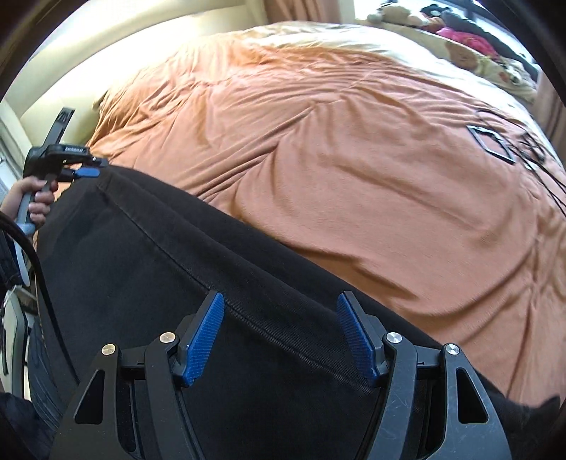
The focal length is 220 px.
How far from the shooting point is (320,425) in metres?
0.098

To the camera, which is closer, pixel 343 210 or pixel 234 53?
pixel 343 210

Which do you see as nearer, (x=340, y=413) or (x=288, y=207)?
(x=340, y=413)

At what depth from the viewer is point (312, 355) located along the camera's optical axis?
122mm

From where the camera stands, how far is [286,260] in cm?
15.8

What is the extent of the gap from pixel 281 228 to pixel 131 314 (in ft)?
0.493

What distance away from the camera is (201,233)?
0.173 m

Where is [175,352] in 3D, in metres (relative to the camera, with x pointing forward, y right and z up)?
(0.069, -0.038, -0.041)

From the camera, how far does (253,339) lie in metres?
0.132

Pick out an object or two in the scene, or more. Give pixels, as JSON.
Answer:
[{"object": "orange blanket", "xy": [354, 177]}]

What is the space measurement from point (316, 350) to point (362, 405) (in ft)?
0.154

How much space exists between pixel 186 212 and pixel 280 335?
12.9cm

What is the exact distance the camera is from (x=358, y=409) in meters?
0.100

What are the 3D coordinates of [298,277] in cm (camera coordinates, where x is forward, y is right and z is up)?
(15.0, 1.2, -2.5)

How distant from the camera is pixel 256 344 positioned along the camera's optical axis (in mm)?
131

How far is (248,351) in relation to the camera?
0.129 m

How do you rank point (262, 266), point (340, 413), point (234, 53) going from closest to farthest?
point (340, 413)
point (262, 266)
point (234, 53)
